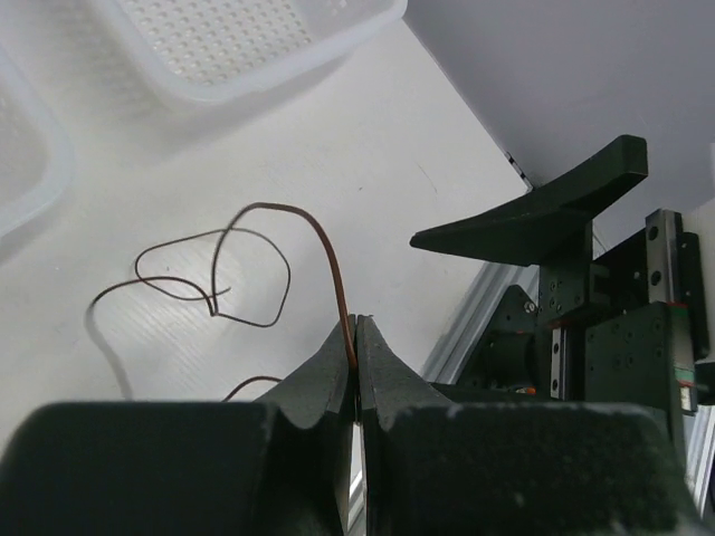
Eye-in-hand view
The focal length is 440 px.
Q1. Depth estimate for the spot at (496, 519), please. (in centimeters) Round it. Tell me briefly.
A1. In camera coordinates, the spot at (496, 519) has a depth of 3cm.

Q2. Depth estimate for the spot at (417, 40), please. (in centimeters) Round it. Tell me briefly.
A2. In camera coordinates, the spot at (417, 40) has a depth of 56cm.

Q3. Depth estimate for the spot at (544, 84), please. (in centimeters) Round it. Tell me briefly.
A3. In camera coordinates, the spot at (544, 84) has a depth of 58cm.

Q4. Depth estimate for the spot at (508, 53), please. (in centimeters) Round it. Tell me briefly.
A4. In camera coordinates, the spot at (508, 53) has a depth of 57cm.

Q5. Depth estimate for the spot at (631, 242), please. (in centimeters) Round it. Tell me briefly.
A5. In camera coordinates, the spot at (631, 242) has a depth of 20cm.

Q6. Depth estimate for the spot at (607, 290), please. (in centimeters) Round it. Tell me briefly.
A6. In camera coordinates, the spot at (607, 290) has a depth of 21cm.

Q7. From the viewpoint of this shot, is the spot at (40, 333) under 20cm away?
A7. No

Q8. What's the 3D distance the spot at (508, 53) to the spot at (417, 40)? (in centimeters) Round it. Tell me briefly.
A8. The distance separating the spot at (508, 53) and the spot at (417, 40) is roughly 12cm.

